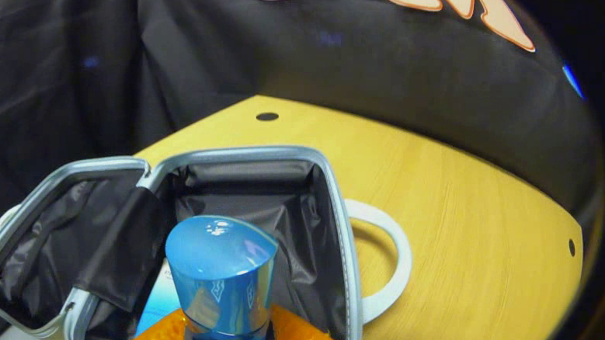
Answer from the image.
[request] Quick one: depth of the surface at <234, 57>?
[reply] I'd say 64.3 centimeters.
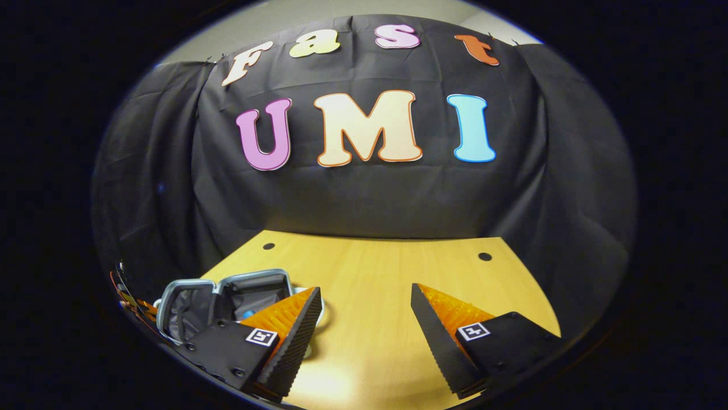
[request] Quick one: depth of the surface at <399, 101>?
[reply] I'd say 54.9 centimeters.
